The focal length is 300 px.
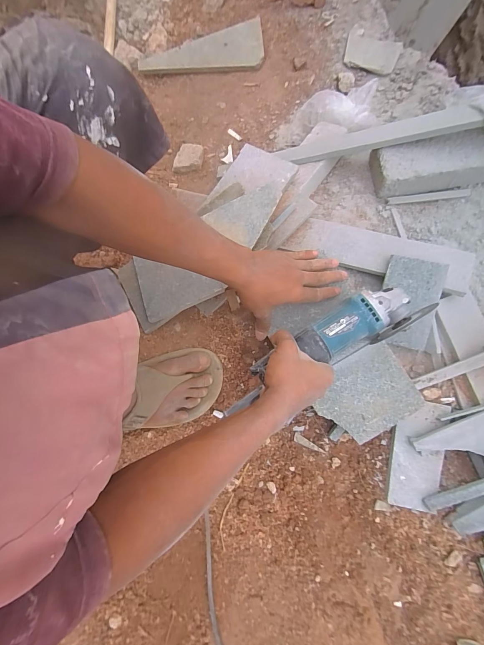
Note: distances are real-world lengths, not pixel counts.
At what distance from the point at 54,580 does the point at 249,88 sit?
3.016ft

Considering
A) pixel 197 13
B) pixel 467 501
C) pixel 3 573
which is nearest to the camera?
pixel 3 573

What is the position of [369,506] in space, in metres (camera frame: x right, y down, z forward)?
(0.218, 0.313, 0.517)

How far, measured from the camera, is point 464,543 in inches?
20.17

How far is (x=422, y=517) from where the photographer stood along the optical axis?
1.689 ft

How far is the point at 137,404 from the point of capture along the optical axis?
0.469 metres

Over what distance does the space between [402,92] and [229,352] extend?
0.710 metres

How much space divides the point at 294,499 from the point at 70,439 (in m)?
0.485

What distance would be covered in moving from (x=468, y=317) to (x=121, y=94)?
0.619 metres

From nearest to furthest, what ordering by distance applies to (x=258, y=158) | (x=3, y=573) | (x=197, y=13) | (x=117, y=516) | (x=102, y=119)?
(x=3, y=573)
(x=117, y=516)
(x=102, y=119)
(x=258, y=158)
(x=197, y=13)

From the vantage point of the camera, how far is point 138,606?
1.582 ft

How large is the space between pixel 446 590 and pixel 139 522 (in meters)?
0.562

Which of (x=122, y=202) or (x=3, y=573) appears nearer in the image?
(x=3, y=573)

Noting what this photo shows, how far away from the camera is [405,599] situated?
1.635 feet

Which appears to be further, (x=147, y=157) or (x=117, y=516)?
(x=147, y=157)

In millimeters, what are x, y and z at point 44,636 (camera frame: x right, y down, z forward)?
(-133, 211, 204)

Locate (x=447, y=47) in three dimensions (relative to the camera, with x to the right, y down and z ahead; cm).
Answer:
(81.5, -109.1, 120.7)

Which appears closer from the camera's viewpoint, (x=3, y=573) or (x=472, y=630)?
(x=3, y=573)

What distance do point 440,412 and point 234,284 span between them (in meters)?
0.438

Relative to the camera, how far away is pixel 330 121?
630 mm

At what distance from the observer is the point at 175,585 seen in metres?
0.496

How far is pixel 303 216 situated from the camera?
1.915 ft

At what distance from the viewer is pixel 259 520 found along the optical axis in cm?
51.1
